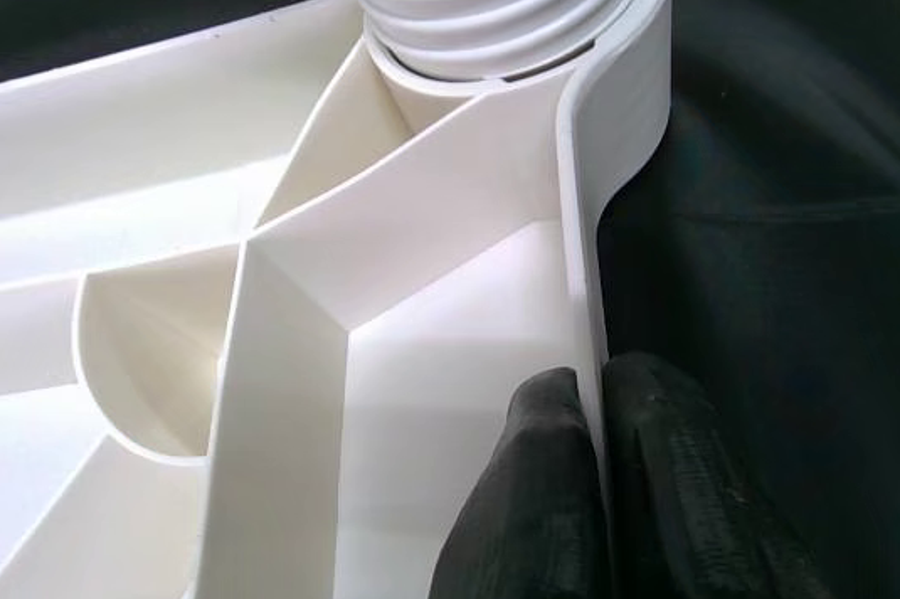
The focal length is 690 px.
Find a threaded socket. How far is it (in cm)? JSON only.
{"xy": [502, 14], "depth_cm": 10.9}
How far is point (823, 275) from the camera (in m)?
0.127
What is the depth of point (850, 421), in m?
0.113
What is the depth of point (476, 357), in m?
0.142
